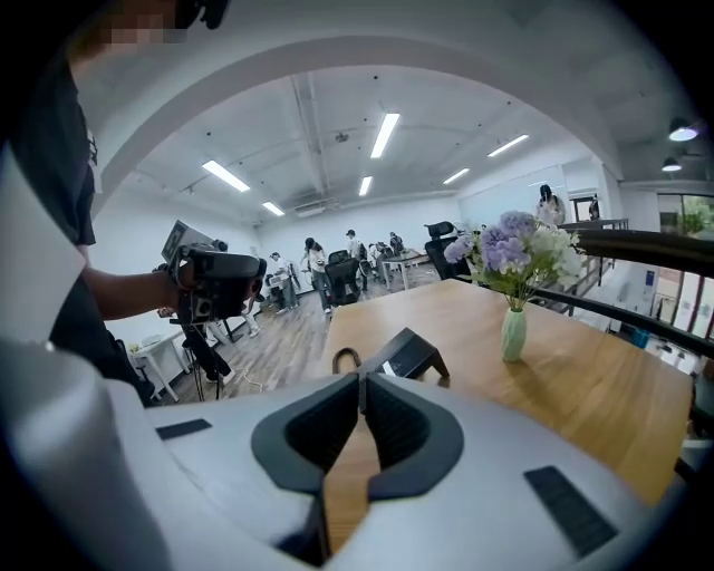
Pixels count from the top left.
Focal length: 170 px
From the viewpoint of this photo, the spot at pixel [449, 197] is 5.28 m away.
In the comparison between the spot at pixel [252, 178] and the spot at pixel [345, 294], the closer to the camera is the spot at pixel [345, 294].
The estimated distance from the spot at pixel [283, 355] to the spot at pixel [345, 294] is 1.24 m.
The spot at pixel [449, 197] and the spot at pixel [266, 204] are 5.94 m apart.
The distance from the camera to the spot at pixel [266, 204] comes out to 3.59 m.
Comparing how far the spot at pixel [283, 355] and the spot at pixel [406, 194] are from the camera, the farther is the spot at pixel [406, 194].
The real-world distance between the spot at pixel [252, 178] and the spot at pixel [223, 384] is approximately 4.05 m.
